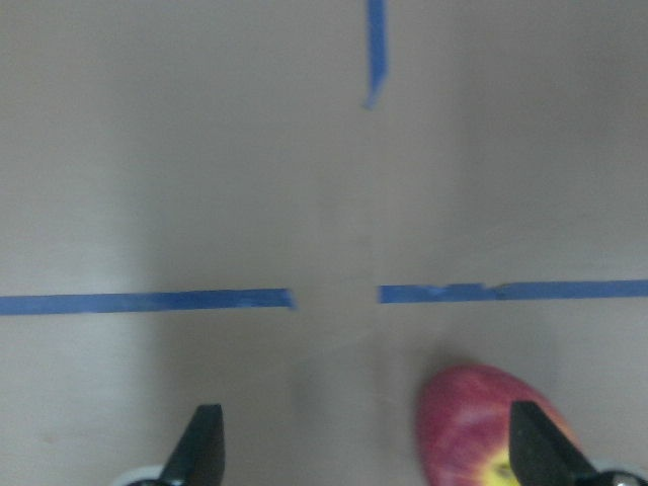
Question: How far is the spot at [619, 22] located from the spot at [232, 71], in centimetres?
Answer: approx. 20.9 cm

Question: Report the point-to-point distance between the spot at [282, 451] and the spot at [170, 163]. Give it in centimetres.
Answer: approx. 16.8 cm

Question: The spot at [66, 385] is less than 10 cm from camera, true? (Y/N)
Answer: N

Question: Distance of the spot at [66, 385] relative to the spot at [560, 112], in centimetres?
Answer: approx. 30.4 cm

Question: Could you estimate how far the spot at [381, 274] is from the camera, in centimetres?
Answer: approx. 25.6 cm

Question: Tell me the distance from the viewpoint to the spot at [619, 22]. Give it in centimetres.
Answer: approx. 25.3 cm

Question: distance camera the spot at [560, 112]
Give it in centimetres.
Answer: approx. 25.5 cm

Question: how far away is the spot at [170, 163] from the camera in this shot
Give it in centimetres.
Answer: approx. 24.2 cm

